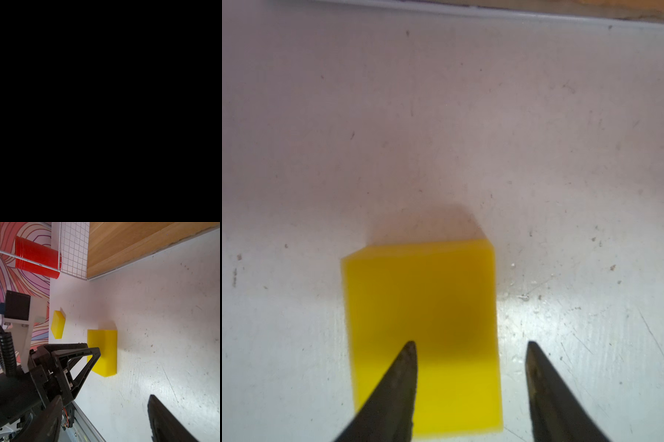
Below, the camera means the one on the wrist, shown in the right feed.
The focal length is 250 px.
Would the tool's pointing direction hit within 0.9 centimetres of the yellow sponge at x=420, y=298? Answer yes or no.
=> no
How far off is the yellow sponge at x=420, y=298 from whoever took this picture, in centimeters? No need to be exact. Say it as you would aloud.
=> eleven centimetres
